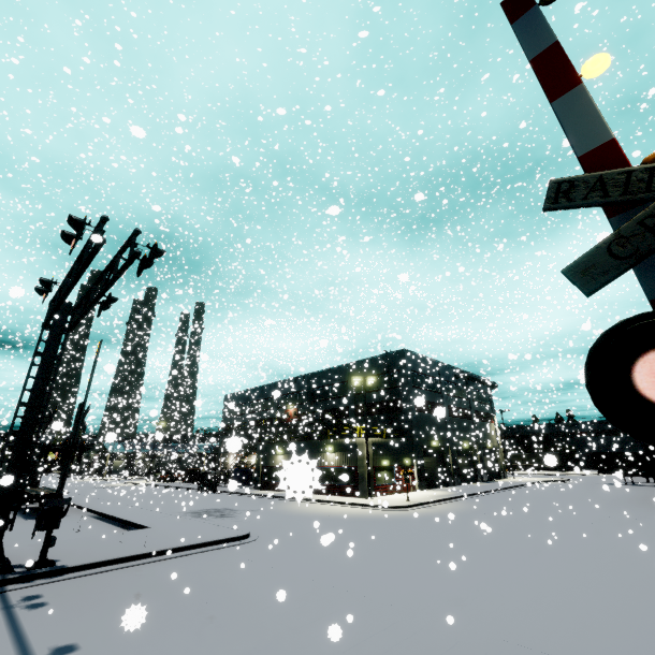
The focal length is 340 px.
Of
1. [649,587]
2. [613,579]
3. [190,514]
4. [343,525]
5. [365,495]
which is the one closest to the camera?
[649,587]

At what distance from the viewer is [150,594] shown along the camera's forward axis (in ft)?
31.7

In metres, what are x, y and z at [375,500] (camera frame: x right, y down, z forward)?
(3.81, 13.71, 27.33)

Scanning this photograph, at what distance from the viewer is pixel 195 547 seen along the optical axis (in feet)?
46.5

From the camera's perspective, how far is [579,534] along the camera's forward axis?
51.6 feet

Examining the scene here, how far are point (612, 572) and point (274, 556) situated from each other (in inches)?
436

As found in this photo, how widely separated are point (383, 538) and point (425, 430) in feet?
81.6

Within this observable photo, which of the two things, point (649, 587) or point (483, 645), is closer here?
point (483, 645)

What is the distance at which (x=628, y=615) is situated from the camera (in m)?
7.72

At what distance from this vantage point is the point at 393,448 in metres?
33.9

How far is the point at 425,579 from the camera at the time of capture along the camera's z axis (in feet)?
33.9

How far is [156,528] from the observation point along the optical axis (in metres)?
17.6

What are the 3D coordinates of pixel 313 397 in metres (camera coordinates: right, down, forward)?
(-2.01, 10.08, 49.36)

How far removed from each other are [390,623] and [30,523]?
87.0 feet

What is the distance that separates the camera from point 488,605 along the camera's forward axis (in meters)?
8.43

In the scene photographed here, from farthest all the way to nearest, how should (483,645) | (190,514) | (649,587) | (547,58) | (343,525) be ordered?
(190,514) > (343,525) > (649,587) > (483,645) > (547,58)

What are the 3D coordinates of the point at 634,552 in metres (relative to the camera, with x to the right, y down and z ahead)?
(11.33, 8.31, 12.64)

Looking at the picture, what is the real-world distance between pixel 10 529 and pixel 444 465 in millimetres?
38690

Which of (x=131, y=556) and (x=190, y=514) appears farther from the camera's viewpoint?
(x=190, y=514)

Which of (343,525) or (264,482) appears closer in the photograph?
(343,525)

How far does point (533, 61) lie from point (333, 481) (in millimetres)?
34295

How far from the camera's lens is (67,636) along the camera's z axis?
7.43 meters

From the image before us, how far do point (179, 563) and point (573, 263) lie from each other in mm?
15211
